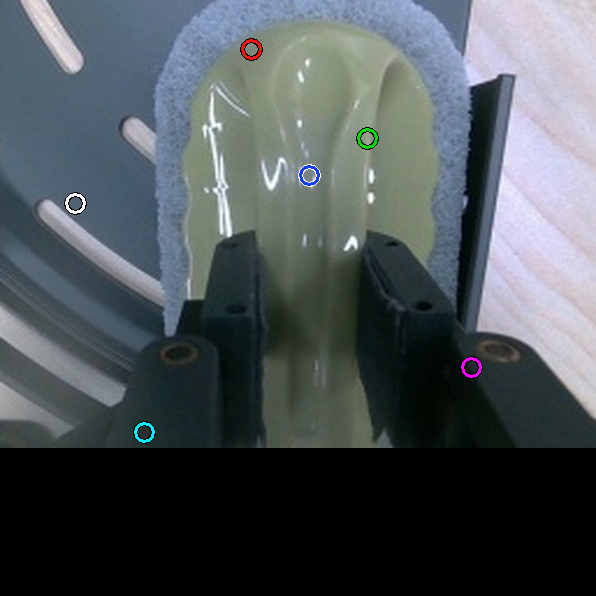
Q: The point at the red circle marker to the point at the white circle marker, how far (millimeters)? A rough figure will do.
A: around 91 millimeters
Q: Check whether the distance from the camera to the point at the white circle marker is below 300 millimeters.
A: yes
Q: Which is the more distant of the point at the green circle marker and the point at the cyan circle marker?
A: the point at the green circle marker
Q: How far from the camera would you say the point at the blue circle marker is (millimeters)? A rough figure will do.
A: around 95 millimeters
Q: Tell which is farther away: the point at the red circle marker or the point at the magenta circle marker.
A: the point at the red circle marker
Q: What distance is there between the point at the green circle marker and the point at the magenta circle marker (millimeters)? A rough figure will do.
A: around 47 millimeters
